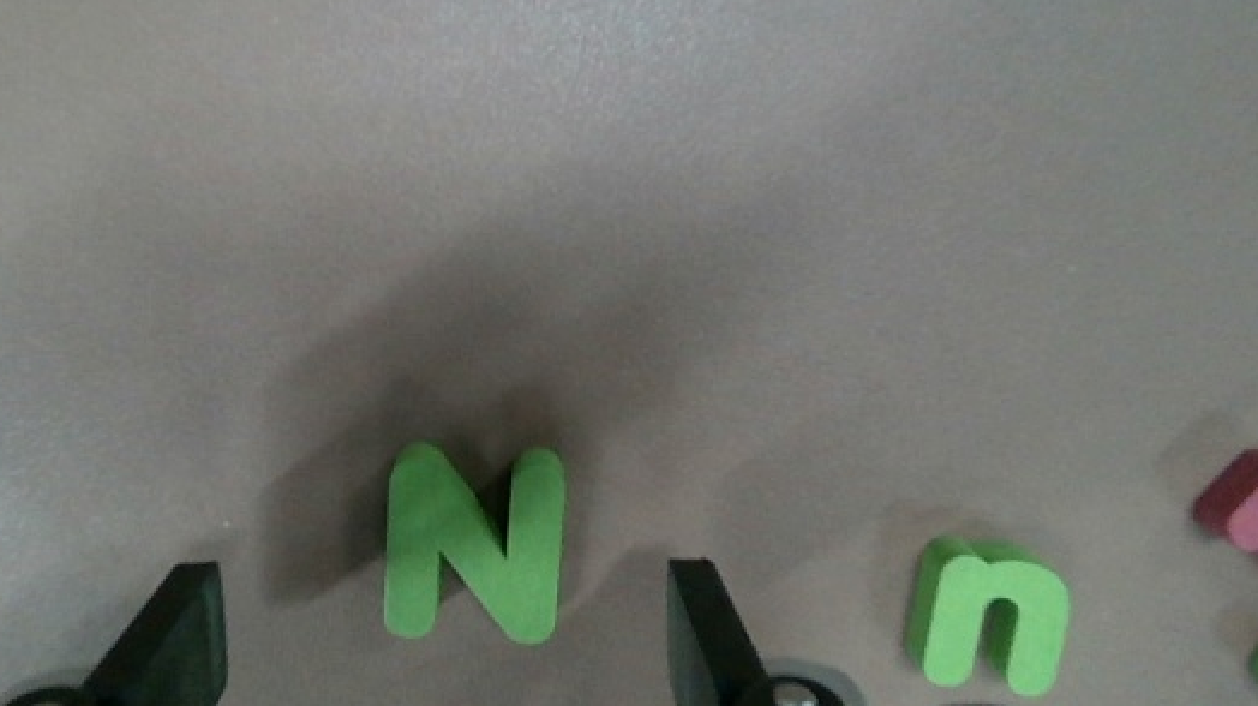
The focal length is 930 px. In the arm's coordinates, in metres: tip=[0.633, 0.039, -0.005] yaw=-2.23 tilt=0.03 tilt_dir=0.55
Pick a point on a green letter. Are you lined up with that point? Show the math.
Green letter: pixel (440, 524)
Going straight down, the gripper lands at: (445, 589)
Error right in the picture ≈ 0.000 m
Error up in the picture ≈ 0.015 m
Picture right, in the arm's axes = (cos(yaw), sin(yaw)) = (cos(-2.23), sin(-2.23)) = (-0.612, -0.790)
Picture up, in the arm's axes = (-sin(yaw), cos(yaw)) = (0.790, -0.612)
Move = error right · picture right + error up · picture up = 0.000 · (-0.612, -0.790) + 0.015 · (0.790, -0.612) = (0.012, -0.009) m
Target = tip + move = (0.633, 0.039) + (0.012, -0.009) = (0.645, 0.030) m
Distance to move = √(0.012² + (-0.009)²) = 0.015 m
Lined up (within 0.02 m)? 0.015 < 0.02, so yes
